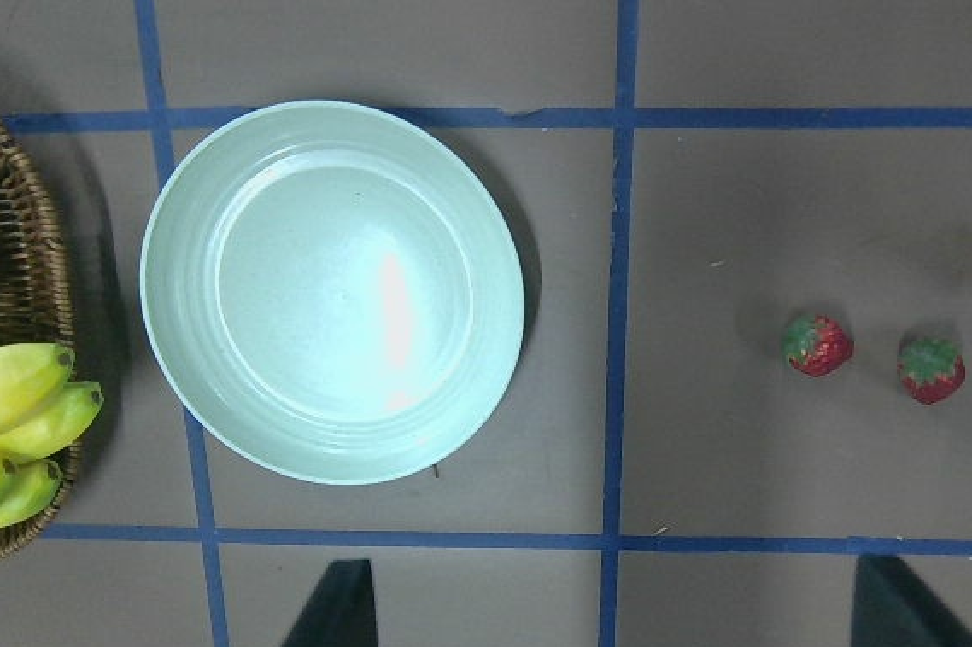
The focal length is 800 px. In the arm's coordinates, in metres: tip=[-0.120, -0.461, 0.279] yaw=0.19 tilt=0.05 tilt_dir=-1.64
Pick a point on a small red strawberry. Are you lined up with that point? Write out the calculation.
Small red strawberry: at (817, 343)
Spot straight below the gripper: (595, 318)
Gap right in the image: about 0.111 m
Gap up in the image: about -0.009 m
Image right, in the arm's axes = (cos(yaw), sin(yaw)) = (cos(0.19), sin(0.19)) = (0.982, 0.189)
Image up, in the arm's axes = (-sin(yaw), cos(yaw)) = (-0.189, 0.982)
Move = gap right * image right + gap up * image up = 0.111 * (0.982, 0.189) + (-0.009) * (-0.189, 0.982) = (0.111, 0.012) m
Target = tip + move = (-0.120, -0.461) + (0.111, 0.012) = (-0.009, -0.449) m
Distance to move = sqrt(0.111^2 + 0.012^2) = 0.112 m
Lined up (within 0.02 m)? 0.112 >= 0.02, so no
